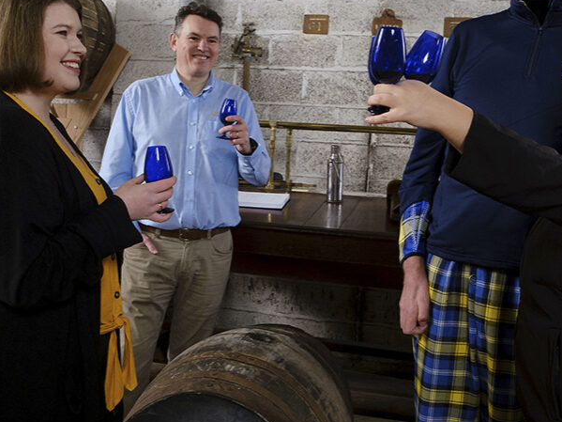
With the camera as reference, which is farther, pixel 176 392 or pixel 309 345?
pixel 309 345

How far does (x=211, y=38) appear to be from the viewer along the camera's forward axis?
2.76m

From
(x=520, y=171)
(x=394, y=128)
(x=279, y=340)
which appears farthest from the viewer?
(x=394, y=128)

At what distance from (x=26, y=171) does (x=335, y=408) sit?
1138 millimetres

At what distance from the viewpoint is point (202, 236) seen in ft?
8.95

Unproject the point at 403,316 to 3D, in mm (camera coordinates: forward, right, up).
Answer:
(1884, 339, -289)

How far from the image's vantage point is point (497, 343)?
1.77 m

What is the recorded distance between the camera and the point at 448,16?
3.62 meters

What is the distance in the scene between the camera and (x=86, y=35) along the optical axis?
348cm

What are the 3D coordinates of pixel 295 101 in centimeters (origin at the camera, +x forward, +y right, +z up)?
(385, 8, 61)

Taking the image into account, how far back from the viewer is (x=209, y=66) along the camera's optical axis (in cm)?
278

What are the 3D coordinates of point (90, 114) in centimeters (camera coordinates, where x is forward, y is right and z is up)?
(390, -107, 55)

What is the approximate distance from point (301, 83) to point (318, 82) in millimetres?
96

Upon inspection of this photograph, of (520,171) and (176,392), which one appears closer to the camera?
(520,171)

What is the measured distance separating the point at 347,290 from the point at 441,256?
201cm

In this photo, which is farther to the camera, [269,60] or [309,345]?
[269,60]

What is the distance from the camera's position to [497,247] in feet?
5.75

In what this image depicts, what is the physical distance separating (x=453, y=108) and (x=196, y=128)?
73.1 inches

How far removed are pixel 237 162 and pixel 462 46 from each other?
119 centimetres

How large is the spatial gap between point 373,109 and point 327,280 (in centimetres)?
210

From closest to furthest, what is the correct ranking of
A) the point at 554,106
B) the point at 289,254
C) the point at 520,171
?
the point at 520,171 < the point at 554,106 < the point at 289,254

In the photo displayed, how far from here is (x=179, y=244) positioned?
271cm

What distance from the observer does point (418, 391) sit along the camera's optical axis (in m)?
1.89
